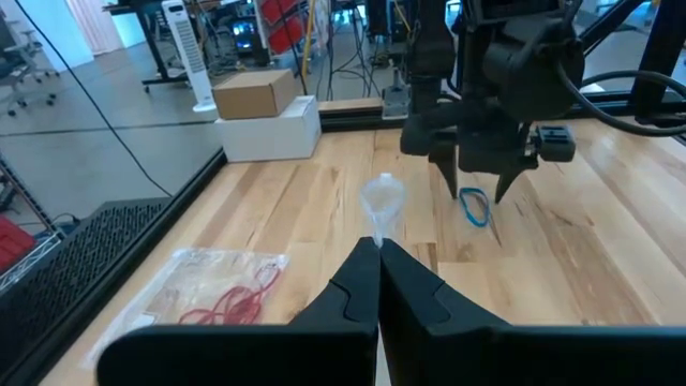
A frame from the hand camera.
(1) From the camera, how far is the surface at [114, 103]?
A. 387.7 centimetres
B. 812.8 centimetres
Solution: A. 387.7 centimetres
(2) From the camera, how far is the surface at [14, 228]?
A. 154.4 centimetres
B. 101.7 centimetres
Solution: B. 101.7 centimetres
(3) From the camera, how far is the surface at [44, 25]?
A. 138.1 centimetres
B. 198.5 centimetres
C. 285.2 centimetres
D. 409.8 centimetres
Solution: D. 409.8 centimetres
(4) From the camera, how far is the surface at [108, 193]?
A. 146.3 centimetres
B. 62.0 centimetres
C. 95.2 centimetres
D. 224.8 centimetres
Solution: D. 224.8 centimetres
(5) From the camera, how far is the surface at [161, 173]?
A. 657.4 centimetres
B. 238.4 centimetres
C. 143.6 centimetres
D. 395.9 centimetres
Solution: B. 238.4 centimetres
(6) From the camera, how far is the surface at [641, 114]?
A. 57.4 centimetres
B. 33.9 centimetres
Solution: A. 57.4 centimetres
